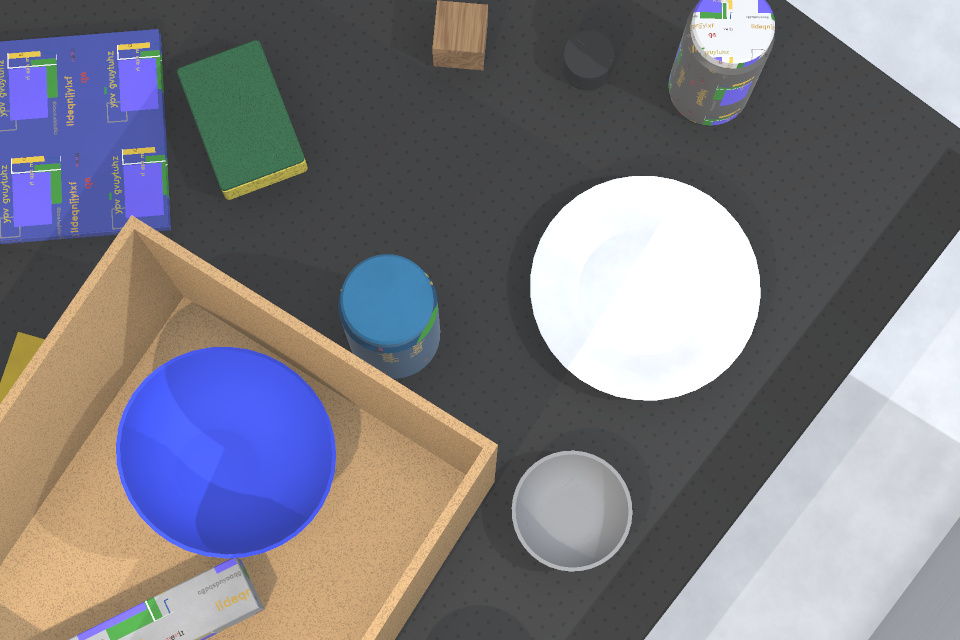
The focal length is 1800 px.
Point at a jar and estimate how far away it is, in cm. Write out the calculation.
Position in the image: (720, 58)
Edges: (680, 44), (760, 71)
Apparent size = √((760 − 680)² + (71 − 44)²) = 84 px
Real size ≈ 6.4 cm
Distance from the camera = focal length × real size ÷ apparent size = 1800 × 6.4 ÷ 84 = 137.1 cm
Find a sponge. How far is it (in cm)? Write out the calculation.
Position in the image: (242, 119)
Edges: (217, 54), (267, 185)
Apparent size = √((267 − 217)² + (185 − 54)²) = 140 px
Real size ≈ 11.5 cm
Distance from the camera = focal length × real size ÷ apparent size = 1800 × 11.5 ÷ 140 = 147.9 cm
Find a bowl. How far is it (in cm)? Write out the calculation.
Position in the image: (572, 511)
Edges: (512, 511), (631, 511)
Apparent size = 631 − 512 = 119 px
Real size ≈ 9.3 cm
Distance from the camera = focal length × real size ÷ apparent size = 1800 × 9.3 ÷ 119 = 140.7 cm
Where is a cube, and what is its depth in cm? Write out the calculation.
Position in the image: (460, 35)
Edges: (434, 33), (485, 37)
Apparent size = √((485 − 434)² + (37 − 33)²) = 51 px
Real size ≈ 4.1 cm
Distance from the camera = focal length × real size ÷ apparent size = 1800 × 4.1 ÷ 51 = 144.7 cm
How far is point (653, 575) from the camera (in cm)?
141.7
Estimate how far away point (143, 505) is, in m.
1.36
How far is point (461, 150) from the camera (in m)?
1.49
